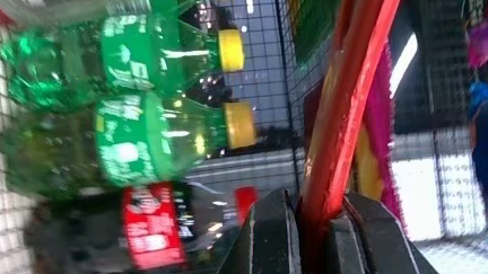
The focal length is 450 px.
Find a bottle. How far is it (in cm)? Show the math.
Location: (130, 140)
Endpoints: (5, 163), (252, 118)
Size in the image = √((252 - 5)² + (163 - 118)²) = 251 px
Physical size ≈ 15.9 cm
Depth = focal length · physical size / size in the image = 450 · 15.9 / 251 = 28.5 cm
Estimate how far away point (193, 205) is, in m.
0.31
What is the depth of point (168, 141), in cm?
27.7
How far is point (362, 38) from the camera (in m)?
0.07
